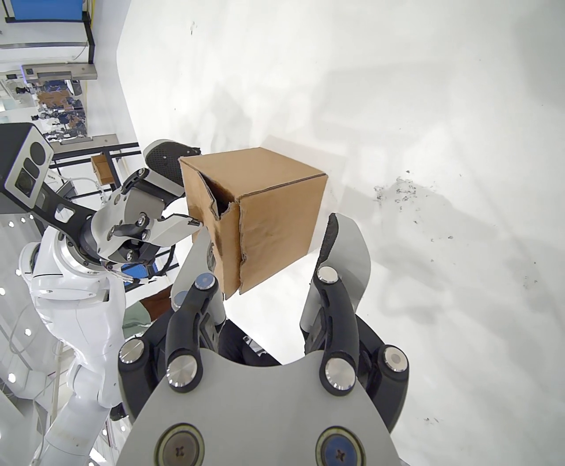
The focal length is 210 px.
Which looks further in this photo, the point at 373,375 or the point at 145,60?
the point at 145,60

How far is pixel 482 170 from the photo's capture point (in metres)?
0.091

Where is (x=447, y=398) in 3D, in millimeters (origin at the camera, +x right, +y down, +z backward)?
(134, 130, -141)

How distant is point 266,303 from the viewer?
1.009 feet

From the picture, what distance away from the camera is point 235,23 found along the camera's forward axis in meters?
0.171

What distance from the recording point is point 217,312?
0.087 meters

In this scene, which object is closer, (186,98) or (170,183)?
(170,183)

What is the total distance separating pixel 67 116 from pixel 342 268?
5.556 meters

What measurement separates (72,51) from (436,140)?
4478 mm

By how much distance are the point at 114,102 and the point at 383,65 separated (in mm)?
3886

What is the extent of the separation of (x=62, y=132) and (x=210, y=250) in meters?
5.524

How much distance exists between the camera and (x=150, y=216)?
8.01 inches

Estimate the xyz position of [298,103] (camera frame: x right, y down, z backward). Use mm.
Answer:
(20, -93, -156)

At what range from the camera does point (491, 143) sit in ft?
0.280

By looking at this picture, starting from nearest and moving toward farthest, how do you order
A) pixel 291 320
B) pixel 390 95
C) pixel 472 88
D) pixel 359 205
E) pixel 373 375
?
1. pixel 373 375
2. pixel 472 88
3. pixel 390 95
4. pixel 359 205
5. pixel 291 320

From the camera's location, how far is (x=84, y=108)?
147.14 inches

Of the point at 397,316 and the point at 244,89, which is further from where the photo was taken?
the point at 244,89

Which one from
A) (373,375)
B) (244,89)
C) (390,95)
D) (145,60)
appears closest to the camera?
(373,375)

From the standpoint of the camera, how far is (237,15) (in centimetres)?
16.7

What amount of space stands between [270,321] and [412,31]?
1.113 feet

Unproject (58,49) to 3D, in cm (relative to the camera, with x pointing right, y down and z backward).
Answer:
(-283.3, -238.0, -249.4)

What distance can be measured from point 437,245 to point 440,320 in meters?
0.054

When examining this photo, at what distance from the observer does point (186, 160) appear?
153mm
